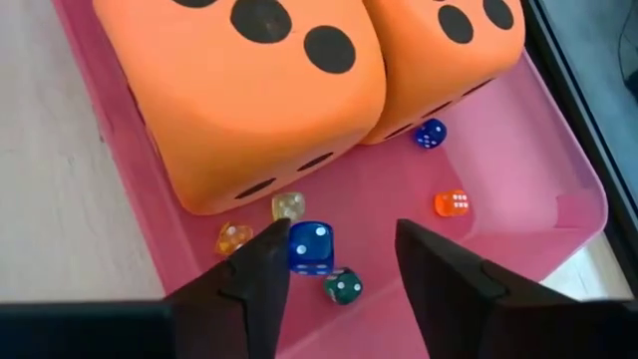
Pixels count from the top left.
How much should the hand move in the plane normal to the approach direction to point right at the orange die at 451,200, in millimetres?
70 mm to the right, 25 mm down.

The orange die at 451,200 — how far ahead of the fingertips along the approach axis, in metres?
Roughly 0.081 m.

